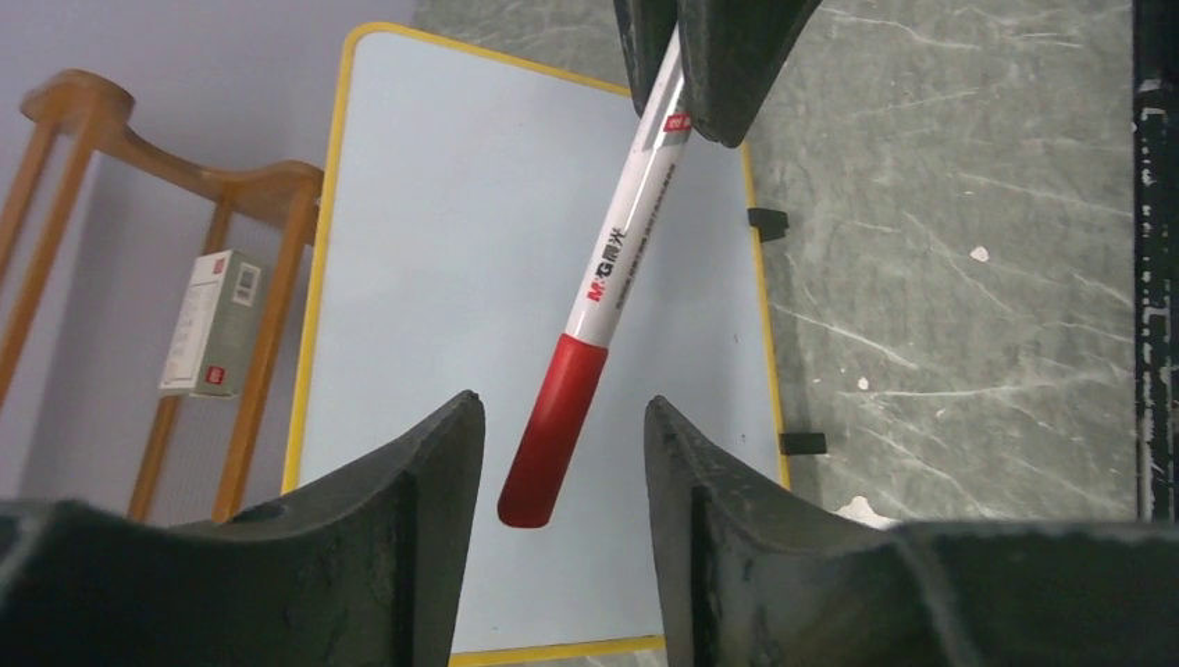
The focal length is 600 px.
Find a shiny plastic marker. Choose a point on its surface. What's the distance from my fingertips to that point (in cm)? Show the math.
Where the fingertips would meet: at (563, 408), depth ≈ 14.9 cm
Shiny plastic marker: at (665, 125), depth ≈ 11.6 cm
Ahead = object depth − fingertip depth = 11.6 − 14.9 = -3.3 cm
Right of the fingertips ≈ 2.1 cm
Down from the fingertips ≈ -5.8 cm
Total distance = √(ahead² + right² + down²) = √((-3.3)² + 2.1² + (-5.8)²) = 7.0 cm
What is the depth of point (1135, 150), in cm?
34.5
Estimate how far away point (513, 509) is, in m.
0.125
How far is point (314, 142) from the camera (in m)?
0.680
